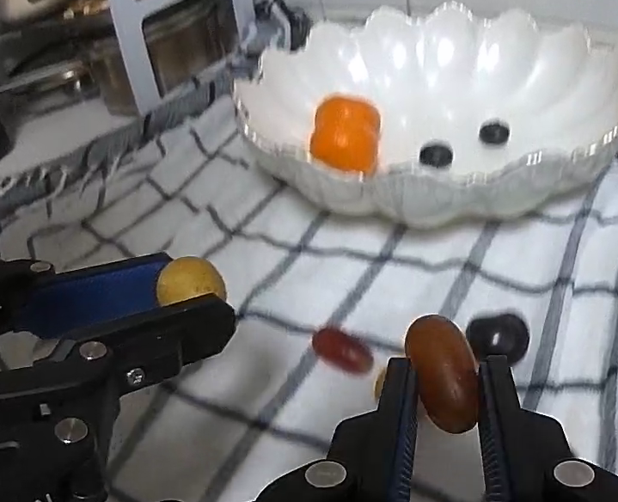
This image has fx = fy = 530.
- For this image, determine the depth of the red oblong fruit at pixel 343,349. (in centimetres) Answer in JSON.
- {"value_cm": 24.0}
- Compare the oblong red-brown fruit at pixel 443,370 with the spot at 294,165: which one is closer to the camera? Answer in JSON.
- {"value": "oblong red-brown fruit at pixel 443,370"}
- how far away is the spot at 471,240 from the camera in this shot
(in centimetres) Answer in JSON.
- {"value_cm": 29.3}
- Say the depth of the spot at 26,0. (in centimetres) Answer in JSON.
- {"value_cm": 52.7}
- Tell me: the spot at 313,152 or the spot at 318,56, which is nearer the camera? Answer in JSON.
- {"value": "spot at 313,152"}
- Could you estimate how far the spot at 447,94 is from the camera in centimetres? Answer in JSON.
- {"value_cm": 42.1}
- Could you estimate how far the spot at 408,43 is from the camera in centimetres? Answer in JSON.
- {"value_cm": 43.6}
